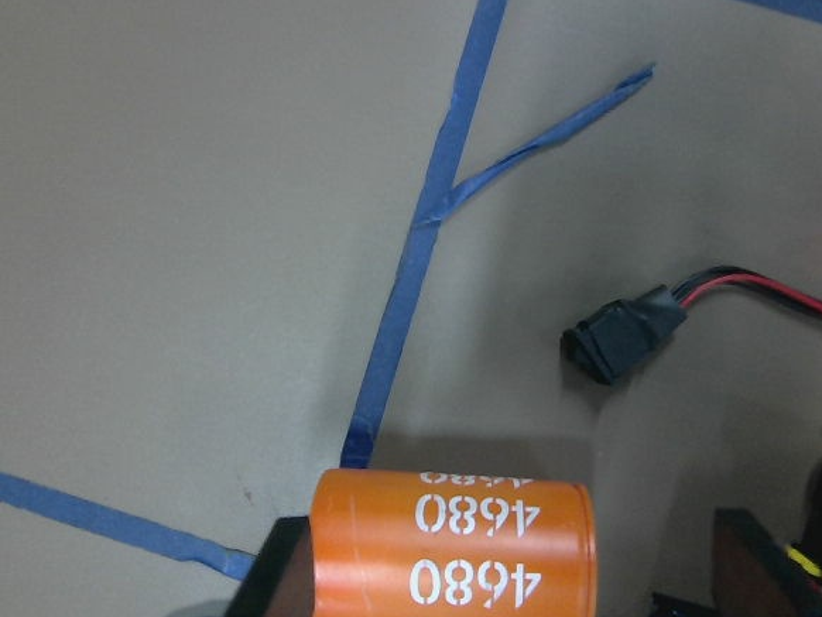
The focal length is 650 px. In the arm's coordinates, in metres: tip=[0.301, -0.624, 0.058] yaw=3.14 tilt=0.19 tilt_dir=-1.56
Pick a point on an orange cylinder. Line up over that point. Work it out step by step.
Orange cylinder: at (452, 554)
Going straight down, the gripper lands at: (503, 514)
Offset right in the image ≈ -0.014 m
Offset up in the image ≈ -0.008 m
Image right, in the arm's axes = (cos(yaw), sin(yaw)) = (cos(3.14), sin(3.14)) = (-1.000, 0.002)
Image up, in the arm's axes = (-sin(yaw), cos(yaw)) = (-0.002, -1.000)
Move = offset right × image right + offset up × image up = -0.014 × (-1.000, 0.002) + (-0.008) × (-0.002, -1.000) = (0.014, 0.008) m
Goal = tip + move = (0.301, -0.624) + (0.014, 0.008) = (0.315, -0.616) m
Distance to move = √(0.014² + 0.008²) = 0.016 m
Already lined up (within 0.02 m)? 0.016 < 0.02, so yes
